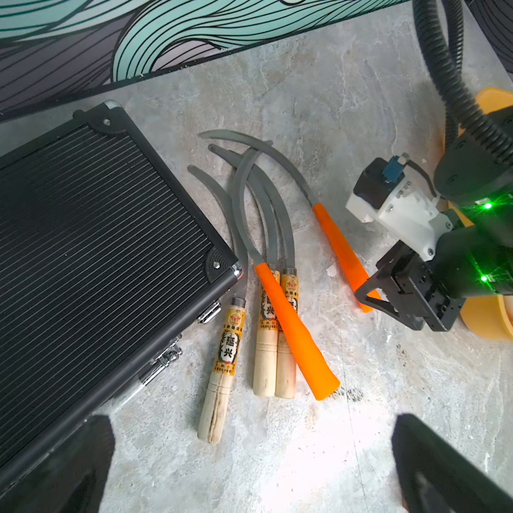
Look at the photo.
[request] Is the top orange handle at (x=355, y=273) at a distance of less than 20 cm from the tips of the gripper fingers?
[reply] no
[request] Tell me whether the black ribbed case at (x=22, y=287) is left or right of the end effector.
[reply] Left, that's it.
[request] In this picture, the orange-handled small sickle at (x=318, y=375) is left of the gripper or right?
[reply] That's right.
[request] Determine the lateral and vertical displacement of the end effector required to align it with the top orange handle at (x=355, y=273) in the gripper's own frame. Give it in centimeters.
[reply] The gripper should go 13.1 cm right and 8.7 cm down.
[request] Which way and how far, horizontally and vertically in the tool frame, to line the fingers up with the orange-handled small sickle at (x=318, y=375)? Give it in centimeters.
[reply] Go 6.8 cm right and 14.2 cm down.
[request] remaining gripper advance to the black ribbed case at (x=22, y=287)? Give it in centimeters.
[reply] 13.2 cm forward.
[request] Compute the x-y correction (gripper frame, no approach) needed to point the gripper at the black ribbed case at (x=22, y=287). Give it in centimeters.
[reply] Aligning the claw with the black ribbed case at (x=22, y=287) in gripper coordinates takes 18.1 cm left and 3.1 cm down.
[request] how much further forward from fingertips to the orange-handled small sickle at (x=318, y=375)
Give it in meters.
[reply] That'd be 0.151 m.
